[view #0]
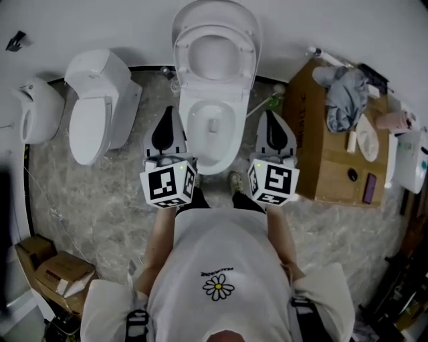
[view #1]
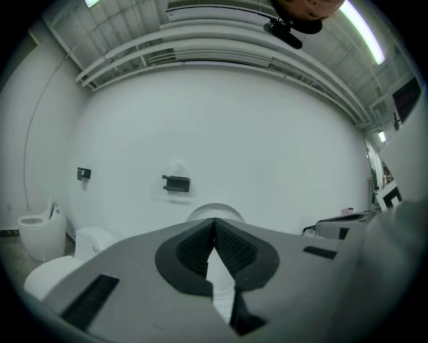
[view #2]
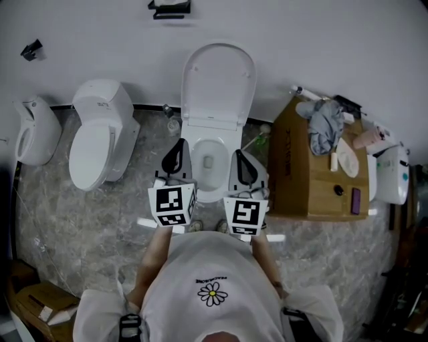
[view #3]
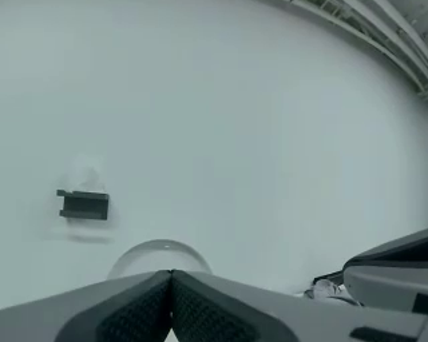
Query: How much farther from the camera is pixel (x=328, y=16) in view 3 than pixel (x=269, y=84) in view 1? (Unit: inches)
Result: 18.1 inches
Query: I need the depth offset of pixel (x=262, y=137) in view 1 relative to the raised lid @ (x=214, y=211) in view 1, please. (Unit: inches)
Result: around 11.0 inches
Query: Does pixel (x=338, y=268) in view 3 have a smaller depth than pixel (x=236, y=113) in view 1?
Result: nope
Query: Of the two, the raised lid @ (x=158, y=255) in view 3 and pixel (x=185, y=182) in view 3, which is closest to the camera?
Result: the raised lid @ (x=158, y=255) in view 3
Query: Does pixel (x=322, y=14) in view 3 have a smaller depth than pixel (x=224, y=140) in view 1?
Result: nope
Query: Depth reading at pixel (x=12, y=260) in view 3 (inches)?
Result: around 19.0 inches
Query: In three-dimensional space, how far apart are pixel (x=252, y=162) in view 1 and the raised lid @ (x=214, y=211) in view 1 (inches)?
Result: around 18.1 inches
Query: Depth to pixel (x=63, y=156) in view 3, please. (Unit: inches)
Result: around 24.6 inches
